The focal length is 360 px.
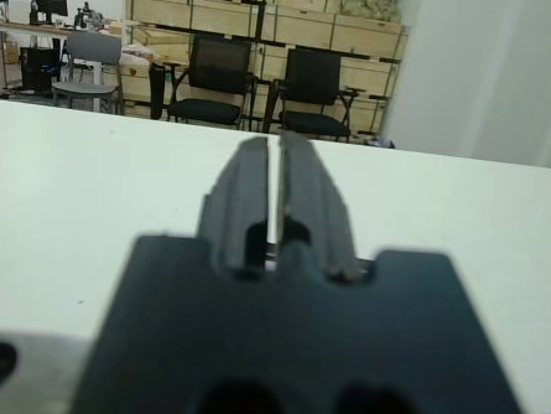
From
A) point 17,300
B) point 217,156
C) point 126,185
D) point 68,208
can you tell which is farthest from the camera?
point 217,156

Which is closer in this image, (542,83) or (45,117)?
(45,117)

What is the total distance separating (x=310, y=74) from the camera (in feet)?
8.59

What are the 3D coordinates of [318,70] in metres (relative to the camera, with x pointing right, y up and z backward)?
(0.318, 1.005, -2.610)

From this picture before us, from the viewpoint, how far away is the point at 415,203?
455 mm

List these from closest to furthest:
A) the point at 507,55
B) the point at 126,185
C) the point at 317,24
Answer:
the point at 126,185, the point at 507,55, the point at 317,24

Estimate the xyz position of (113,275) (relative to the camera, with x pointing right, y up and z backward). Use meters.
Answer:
(-0.109, -0.046, -0.248)

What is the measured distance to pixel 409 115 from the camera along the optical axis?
2.59 meters

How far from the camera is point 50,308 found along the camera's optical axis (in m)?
0.21

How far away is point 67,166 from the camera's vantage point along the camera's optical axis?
0.40 meters

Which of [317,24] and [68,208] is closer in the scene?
[68,208]

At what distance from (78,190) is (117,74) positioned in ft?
8.68

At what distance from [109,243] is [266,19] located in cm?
293.0

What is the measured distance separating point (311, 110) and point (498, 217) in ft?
8.16

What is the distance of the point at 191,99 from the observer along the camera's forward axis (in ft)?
8.61

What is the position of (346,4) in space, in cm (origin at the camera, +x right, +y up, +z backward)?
(55.5, 159.0, -275.0)

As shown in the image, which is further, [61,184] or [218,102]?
[218,102]

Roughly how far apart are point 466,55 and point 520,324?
2.60 meters

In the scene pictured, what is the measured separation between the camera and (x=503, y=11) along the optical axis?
2210mm

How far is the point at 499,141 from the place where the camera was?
8.071 ft

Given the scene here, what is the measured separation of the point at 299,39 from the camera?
2816 millimetres

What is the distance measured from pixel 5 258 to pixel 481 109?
108.74 inches

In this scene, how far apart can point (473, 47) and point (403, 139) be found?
73.6cm
